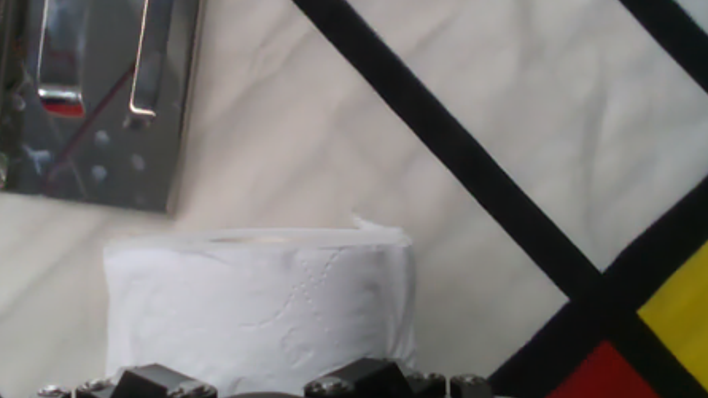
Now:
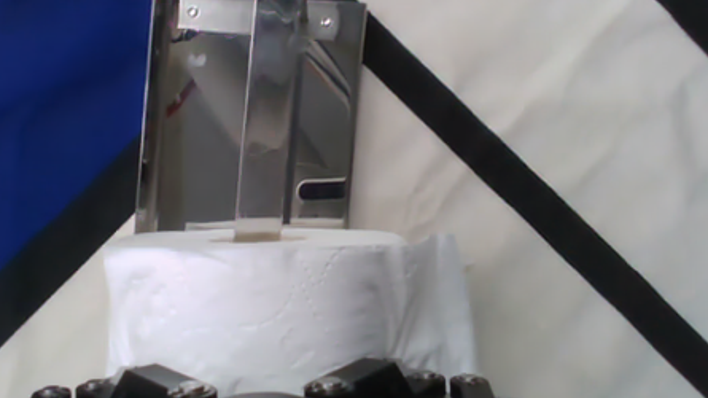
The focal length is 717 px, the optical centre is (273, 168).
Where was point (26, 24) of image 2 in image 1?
out of view
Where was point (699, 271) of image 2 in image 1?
[529, 135]
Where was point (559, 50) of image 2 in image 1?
out of view
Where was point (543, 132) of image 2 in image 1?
out of view
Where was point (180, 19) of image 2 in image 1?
out of view
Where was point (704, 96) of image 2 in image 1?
out of view
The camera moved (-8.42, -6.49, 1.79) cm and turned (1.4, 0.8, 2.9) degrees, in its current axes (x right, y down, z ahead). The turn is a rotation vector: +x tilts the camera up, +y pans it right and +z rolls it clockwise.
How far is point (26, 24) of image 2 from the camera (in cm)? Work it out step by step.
Match in image 1: out of view, so can't triangulate
Depth by eye ≈ 34.6 cm
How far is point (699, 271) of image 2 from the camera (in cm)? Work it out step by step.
Match in image 1: (529, 135)
Lens distortion: small
Corrected for the turn = (529, 135) rotated by (-1.4, -0.8, -2.9) degrees = (516, 140)
Shift in x = 516 − 699 = -183 px
Pixels from centre = 516 − 273 = 243 px
Depth = (focal length × move right − pixels from centre × move ahead) ÷ shift = (717 × (-8.42) − 243 × 1.79) ÷ (-183) = (-6037.14 − 434.97) ÷ (-183) = -6472.11 ÷ (-183) = 35.4 cm
